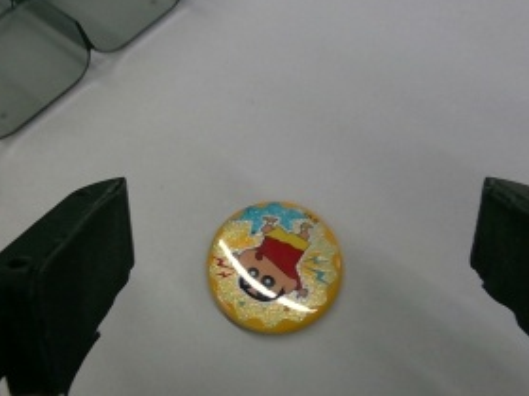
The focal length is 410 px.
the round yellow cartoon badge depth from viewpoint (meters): 0.133
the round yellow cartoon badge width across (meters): 0.043
